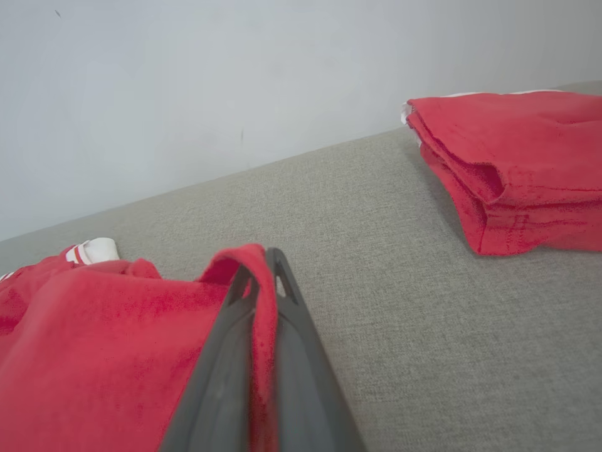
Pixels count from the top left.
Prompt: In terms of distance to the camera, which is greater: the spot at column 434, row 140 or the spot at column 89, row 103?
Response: spot at column 89, row 103

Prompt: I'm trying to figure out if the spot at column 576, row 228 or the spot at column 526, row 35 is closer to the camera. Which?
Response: spot at column 576, row 228

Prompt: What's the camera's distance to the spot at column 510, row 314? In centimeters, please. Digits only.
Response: 15.2

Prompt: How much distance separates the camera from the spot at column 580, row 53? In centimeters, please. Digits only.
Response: 46.4

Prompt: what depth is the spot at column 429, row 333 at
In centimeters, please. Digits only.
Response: 15.4

